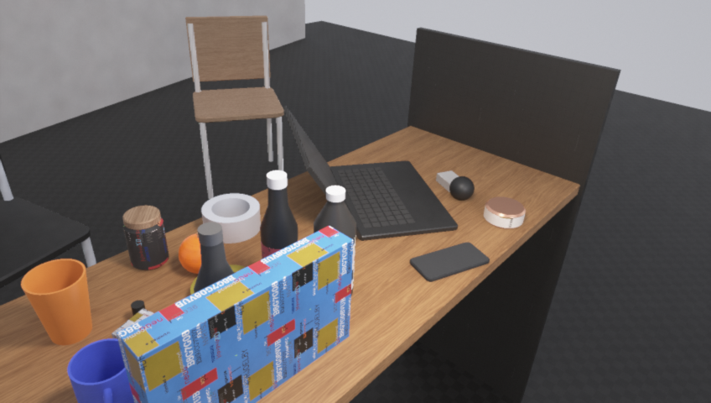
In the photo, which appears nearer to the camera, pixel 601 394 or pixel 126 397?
pixel 126 397

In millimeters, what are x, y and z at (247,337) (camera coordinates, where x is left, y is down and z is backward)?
(133, 167, -640)

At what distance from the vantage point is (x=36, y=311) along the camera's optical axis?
74.2cm

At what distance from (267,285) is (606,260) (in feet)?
7.229

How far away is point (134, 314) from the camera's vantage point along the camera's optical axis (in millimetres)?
821

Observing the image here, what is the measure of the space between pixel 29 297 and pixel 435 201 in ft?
2.594

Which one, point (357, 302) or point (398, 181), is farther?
point (398, 181)

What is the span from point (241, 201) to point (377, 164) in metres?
0.395

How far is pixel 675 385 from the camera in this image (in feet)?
5.895

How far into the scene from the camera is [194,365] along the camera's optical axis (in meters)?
0.591

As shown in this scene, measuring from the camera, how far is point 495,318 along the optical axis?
164.2 centimetres

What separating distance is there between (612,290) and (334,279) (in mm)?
1902

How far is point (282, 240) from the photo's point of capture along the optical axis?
80.9cm

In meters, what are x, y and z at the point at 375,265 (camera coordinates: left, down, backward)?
(-0.037, 0.121, -0.979)

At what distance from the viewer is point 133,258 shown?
0.923 meters

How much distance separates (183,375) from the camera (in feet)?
1.916

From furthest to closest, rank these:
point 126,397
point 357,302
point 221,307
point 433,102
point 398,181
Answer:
point 433,102, point 398,181, point 357,302, point 126,397, point 221,307
